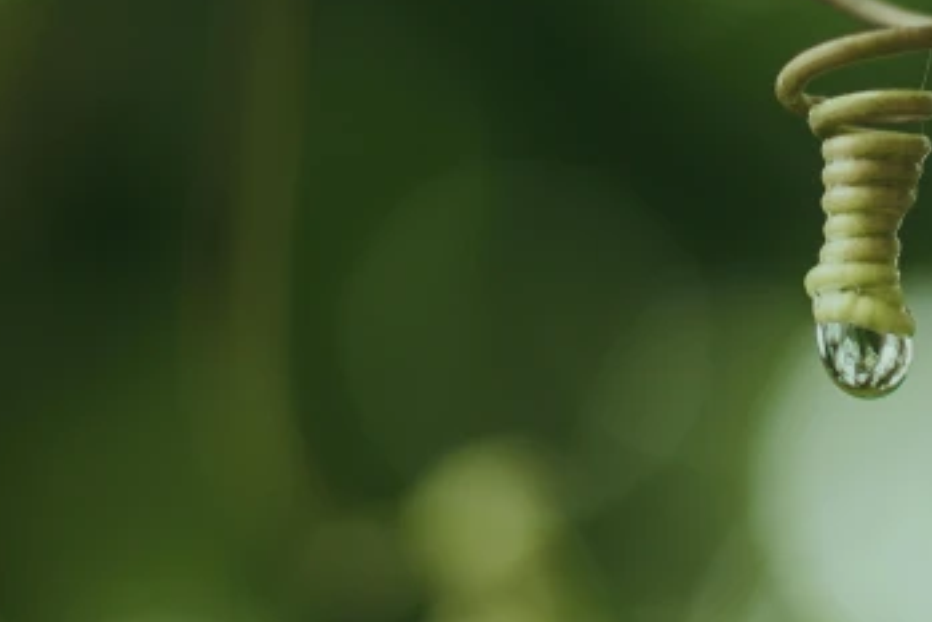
The spiral coil of tendril at [866, 174] sits 120 mm from the camera.
Taking its longest dimension, the spiral coil of tendril at [866, 174] measures about 13 mm.
